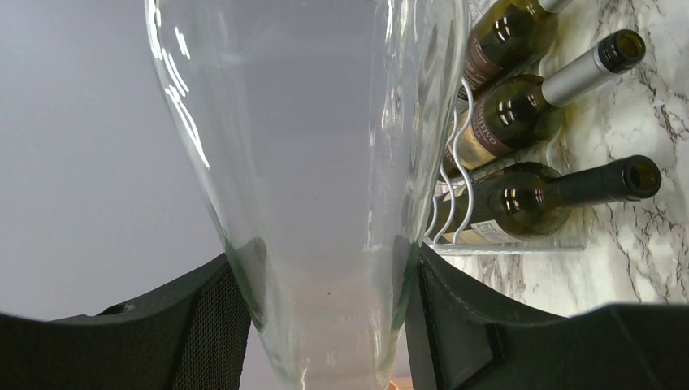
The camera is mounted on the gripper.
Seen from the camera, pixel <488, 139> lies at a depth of 359 mm.
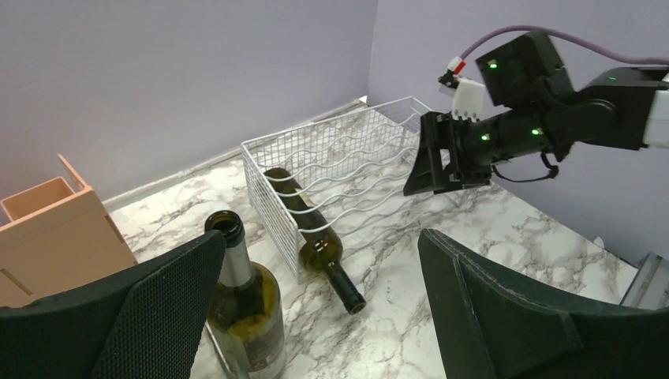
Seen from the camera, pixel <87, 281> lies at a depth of 334 mm.
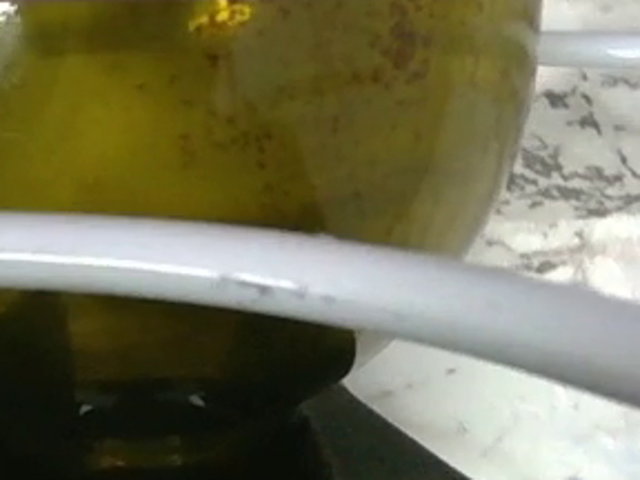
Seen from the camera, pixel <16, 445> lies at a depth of 92 mm.
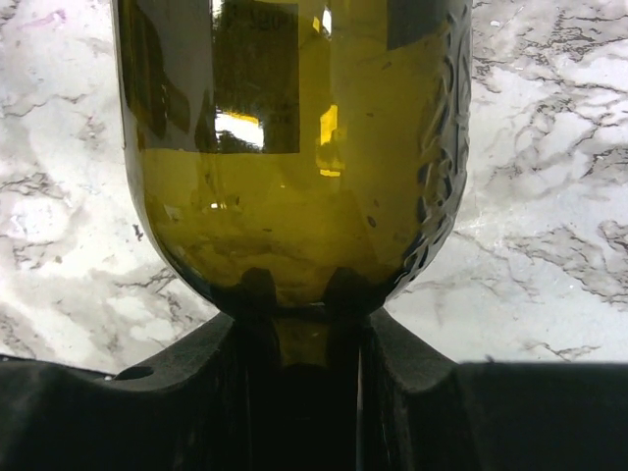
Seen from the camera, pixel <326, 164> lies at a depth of 81 mm.
